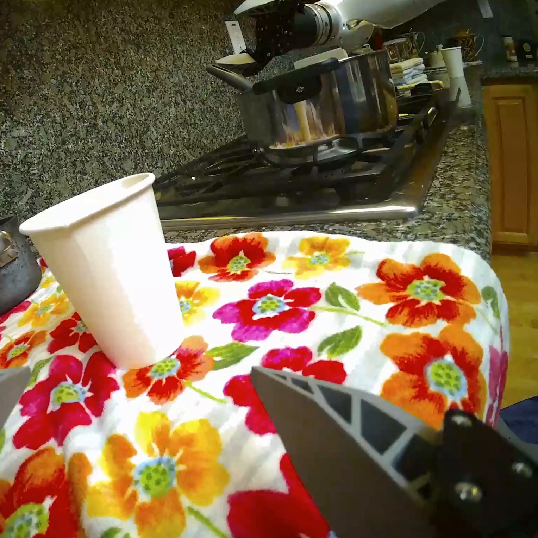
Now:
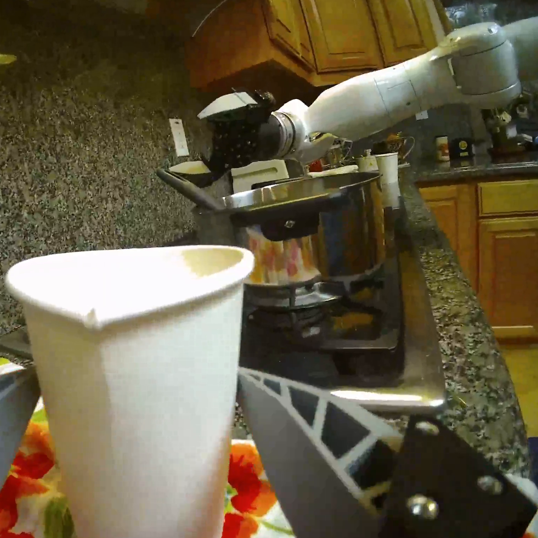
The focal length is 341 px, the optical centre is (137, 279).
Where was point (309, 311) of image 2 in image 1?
[330, 164]
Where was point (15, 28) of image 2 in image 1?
out of view
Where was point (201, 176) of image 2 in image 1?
[246, 66]
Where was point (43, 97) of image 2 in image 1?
[104, 17]
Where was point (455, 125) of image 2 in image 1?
[518, 28]
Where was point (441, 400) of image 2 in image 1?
[414, 208]
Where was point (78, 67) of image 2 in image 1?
out of view
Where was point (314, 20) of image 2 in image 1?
out of view
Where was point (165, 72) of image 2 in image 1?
out of view
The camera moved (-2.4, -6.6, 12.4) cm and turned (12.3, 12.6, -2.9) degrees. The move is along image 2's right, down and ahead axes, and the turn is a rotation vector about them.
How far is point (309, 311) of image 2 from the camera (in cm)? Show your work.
In image 1: (330, 164)
Lens distortion: too large to triangulate
Estimated depth ≈ 31.3 cm
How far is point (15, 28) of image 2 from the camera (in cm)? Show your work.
In image 1: out of view, so can't triangulate
Estimated depth ≈ 57.9 cm
